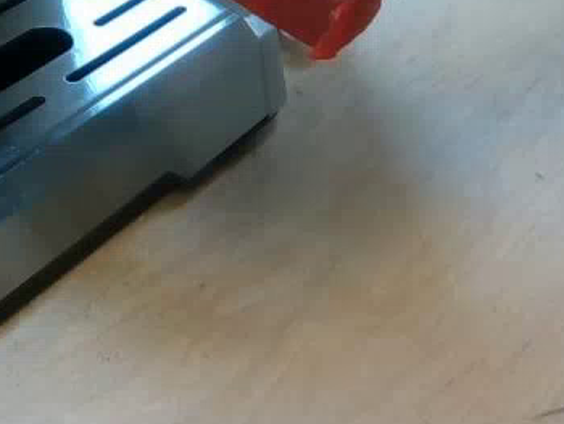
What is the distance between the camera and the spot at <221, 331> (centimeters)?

Estimated at 35.3 cm.

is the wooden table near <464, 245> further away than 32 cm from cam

yes

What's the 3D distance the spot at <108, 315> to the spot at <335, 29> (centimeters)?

About 16.3 cm.

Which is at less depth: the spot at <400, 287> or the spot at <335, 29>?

the spot at <335, 29>

